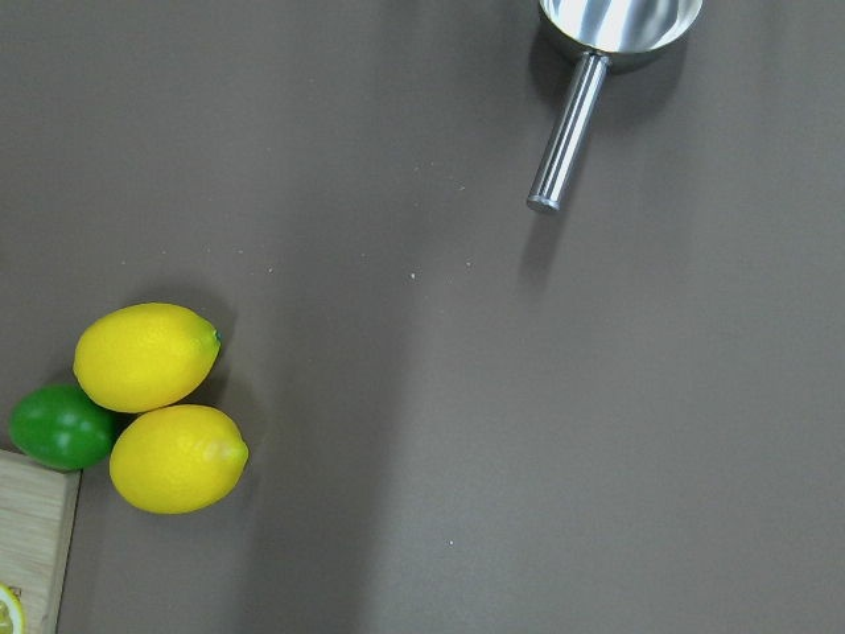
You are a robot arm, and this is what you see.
**Question:** How wide is the green lime, for grasping purposes?
**Answer:** 6.3 centimeters

